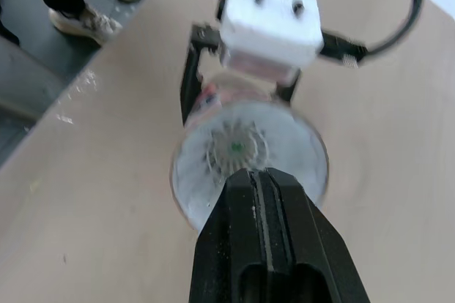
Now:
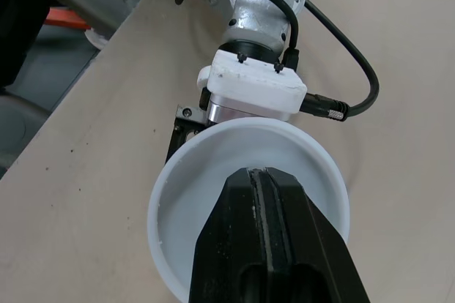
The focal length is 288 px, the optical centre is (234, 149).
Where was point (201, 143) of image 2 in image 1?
moved
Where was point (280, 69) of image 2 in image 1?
moved
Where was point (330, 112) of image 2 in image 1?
moved
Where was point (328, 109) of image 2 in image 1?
moved
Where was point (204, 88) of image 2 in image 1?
moved
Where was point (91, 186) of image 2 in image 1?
out of view
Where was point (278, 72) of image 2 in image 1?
moved
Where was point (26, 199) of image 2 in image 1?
out of view
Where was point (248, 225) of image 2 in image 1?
on the gripper
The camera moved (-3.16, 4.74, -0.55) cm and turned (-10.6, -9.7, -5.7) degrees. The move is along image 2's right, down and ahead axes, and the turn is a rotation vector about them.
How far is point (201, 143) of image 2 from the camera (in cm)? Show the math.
In image 1: it moved, so can't triangulate
Depth by eye ≈ 10.2 cm
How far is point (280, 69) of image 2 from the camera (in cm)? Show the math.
In image 1: it moved, so can't triangulate
Depth by eye ≈ 15.1 cm
